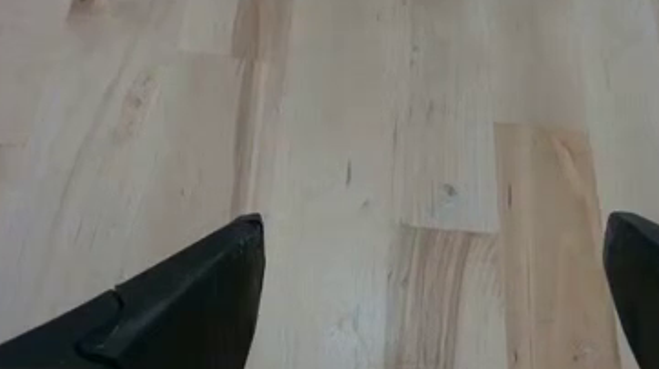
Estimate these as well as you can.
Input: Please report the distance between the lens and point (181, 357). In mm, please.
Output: 76 millimeters
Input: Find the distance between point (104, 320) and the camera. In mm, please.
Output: 71 millimeters
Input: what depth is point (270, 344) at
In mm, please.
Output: 203 millimeters
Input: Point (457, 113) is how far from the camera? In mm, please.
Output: 240 millimeters
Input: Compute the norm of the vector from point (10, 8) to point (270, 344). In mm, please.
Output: 166 millimeters
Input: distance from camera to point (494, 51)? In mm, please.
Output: 254 millimeters
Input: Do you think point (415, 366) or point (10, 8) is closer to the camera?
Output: point (415, 366)
